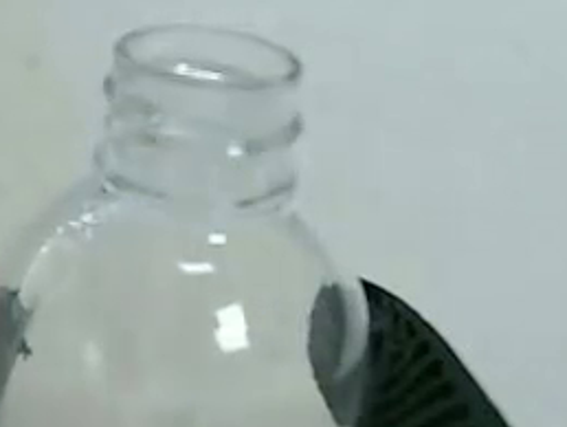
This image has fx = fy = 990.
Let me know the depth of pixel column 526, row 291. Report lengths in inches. about 9.5 inches
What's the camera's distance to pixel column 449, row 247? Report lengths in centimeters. about 24.6 centimeters
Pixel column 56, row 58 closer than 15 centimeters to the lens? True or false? false
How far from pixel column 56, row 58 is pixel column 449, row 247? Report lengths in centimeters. about 11.8 centimeters
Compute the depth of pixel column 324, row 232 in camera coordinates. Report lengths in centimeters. about 24.6 centimeters
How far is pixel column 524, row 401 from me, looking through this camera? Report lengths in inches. about 8.8 inches
